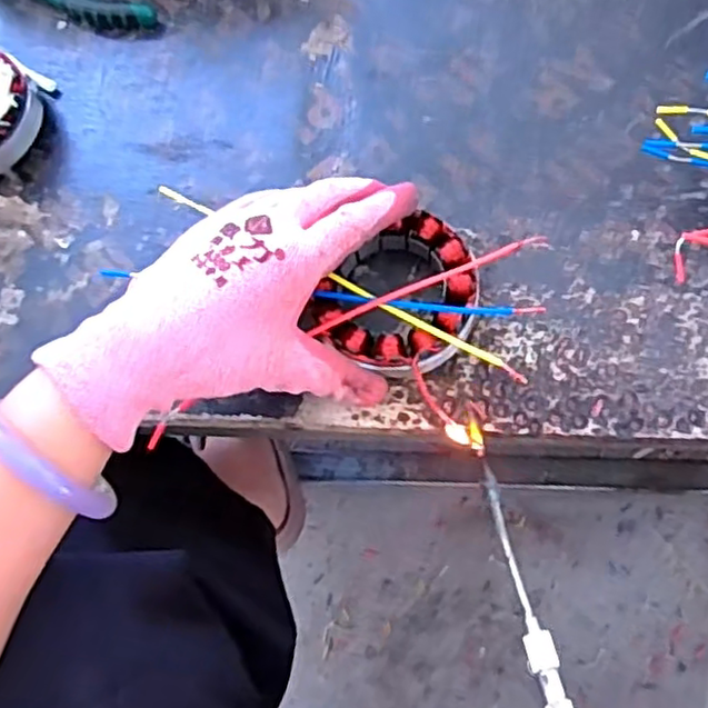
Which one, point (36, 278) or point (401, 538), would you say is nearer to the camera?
point (36, 278)

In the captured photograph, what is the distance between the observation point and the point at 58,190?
0.427 metres

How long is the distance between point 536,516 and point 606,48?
0.593 metres

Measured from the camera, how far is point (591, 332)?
1.199 feet

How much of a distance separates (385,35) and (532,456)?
18.43 inches

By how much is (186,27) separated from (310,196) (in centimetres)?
20.0

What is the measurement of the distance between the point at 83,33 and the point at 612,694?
804 millimetres

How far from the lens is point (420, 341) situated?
346mm

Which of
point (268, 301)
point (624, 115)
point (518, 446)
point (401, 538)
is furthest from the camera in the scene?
point (401, 538)

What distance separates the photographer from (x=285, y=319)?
0.317 meters

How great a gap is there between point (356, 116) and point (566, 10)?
0.501 ft

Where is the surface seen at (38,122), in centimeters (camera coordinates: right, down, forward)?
(-18.3, -13.9, 42.3)

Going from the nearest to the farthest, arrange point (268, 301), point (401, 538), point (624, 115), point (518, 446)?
point (268, 301) < point (624, 115) < point (518, 446) < point (401, 538)

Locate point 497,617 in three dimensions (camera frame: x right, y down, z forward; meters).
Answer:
(0.171, 0.296, 0.865)

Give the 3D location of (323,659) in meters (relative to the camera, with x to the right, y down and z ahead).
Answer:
(-0.028, 0.335, 0.869)

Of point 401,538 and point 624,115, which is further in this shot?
point 401,538

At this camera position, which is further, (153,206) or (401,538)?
(401,538)

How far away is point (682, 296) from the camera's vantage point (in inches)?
14.35

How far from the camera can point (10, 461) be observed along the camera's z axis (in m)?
0.285

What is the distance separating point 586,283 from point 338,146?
0.165 metres

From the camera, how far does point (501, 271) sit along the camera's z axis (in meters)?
0.384

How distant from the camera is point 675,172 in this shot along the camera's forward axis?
0.383 meters

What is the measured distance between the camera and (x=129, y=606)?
362 millimetres
